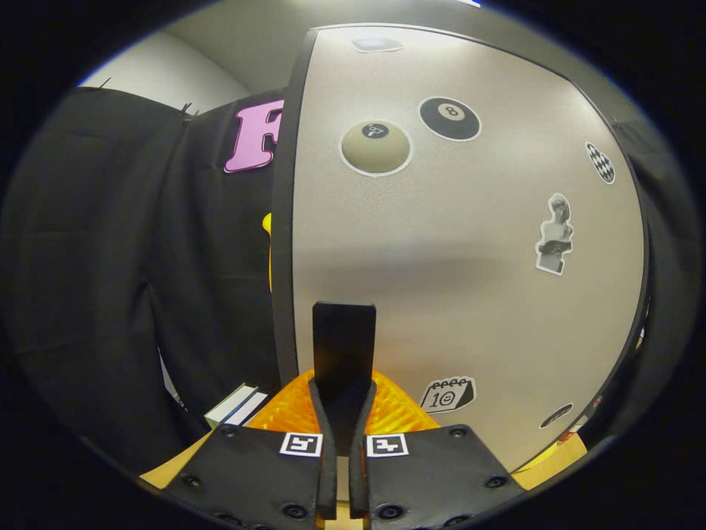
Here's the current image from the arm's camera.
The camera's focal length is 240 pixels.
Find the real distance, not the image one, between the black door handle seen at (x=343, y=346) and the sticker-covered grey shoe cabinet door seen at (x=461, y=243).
About 9.3 centimeters, straight-line.
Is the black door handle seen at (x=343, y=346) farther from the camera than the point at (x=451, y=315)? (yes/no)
No.
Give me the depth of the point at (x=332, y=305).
Approximately 10.9 centimeters.
